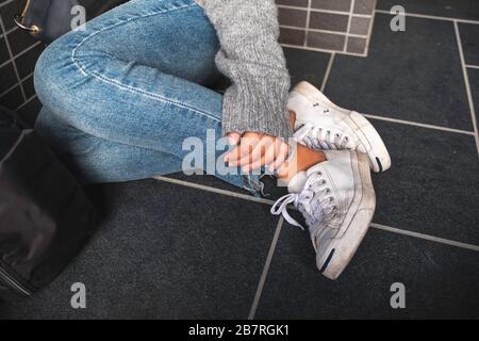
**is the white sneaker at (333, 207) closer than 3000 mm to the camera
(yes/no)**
Yes.

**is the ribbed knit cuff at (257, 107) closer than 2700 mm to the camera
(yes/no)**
Yes.

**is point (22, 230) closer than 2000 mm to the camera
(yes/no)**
Yes.

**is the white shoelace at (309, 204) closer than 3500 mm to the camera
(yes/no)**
Yes.

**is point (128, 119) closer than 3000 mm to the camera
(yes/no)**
Yes.

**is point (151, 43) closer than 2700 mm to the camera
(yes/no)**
Yes.

